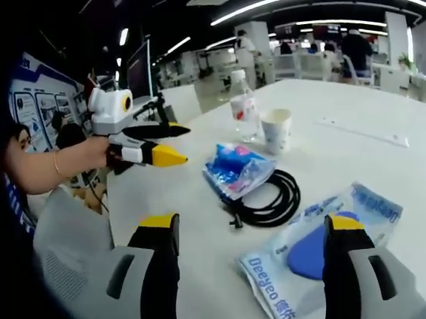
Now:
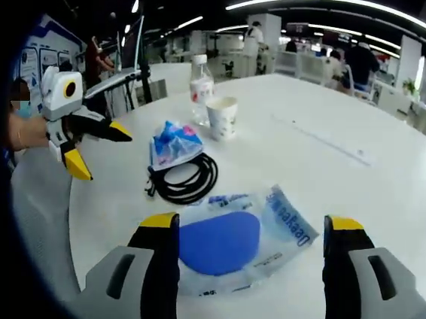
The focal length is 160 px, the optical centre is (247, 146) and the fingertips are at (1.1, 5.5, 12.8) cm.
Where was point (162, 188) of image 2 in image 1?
[248, 216]
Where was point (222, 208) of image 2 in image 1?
[319, 215]
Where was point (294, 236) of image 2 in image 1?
[385, 217]
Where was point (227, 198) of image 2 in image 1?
[321, 206]
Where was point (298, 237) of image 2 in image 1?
[388, 217]
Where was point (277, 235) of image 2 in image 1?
[373, 221]
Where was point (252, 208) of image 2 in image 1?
[344, 207]
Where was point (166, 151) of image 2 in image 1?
[243, 175]
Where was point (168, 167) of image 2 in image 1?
[246, 192]
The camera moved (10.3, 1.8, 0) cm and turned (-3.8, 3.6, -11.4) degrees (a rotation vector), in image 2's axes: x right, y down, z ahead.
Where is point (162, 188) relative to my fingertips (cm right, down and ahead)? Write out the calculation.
In image 1: (248, 216)
Lens distortion: too large to triangulate
Depth by eye ≈ 21.7 cm
Right of the camera ≈ -13.3 cm
Down from the camera ≈ 6.6 cm
Offset = (right, down, depth) - fingertips = (-13.3, 6.6, 21.7) - (1.1, 5.5, 12.8) = (-14.4, 1.1, 8.9) cm
Would the fingertips close on that exact spot? no
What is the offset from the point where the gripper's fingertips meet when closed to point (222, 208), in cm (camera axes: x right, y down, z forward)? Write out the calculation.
In image 1: (319, 215)
Lens distortion: too large to triangulate
Depth by eye ≈ 20.3 cm
Right of the camera ≈ -3.4 cm
Down from the camera ≈ 8.4 cm
Offset = (right, down, depth) - fingertips = (-3.4, 8.4, 20.3) - (1.1, 5.5, 12.8) = (-4.5, 2.9, 7.5) cm
Would the fingertips close on that exact spot? no
